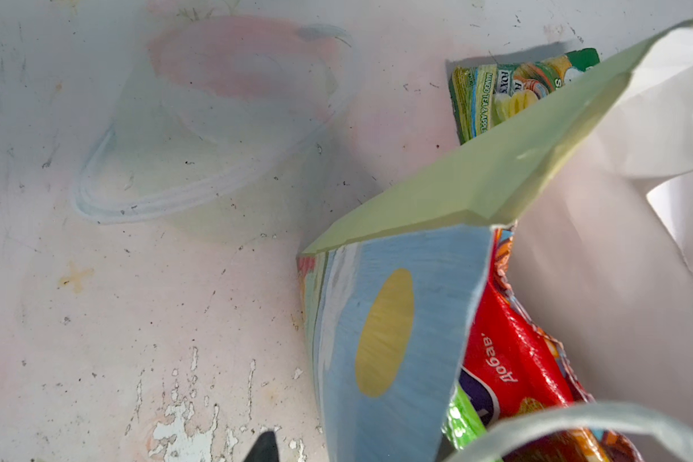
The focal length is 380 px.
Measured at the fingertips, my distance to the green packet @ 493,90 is 33.4 cm.
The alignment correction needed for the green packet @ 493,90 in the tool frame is 13.4 cm to the right and 2.7 cm up.
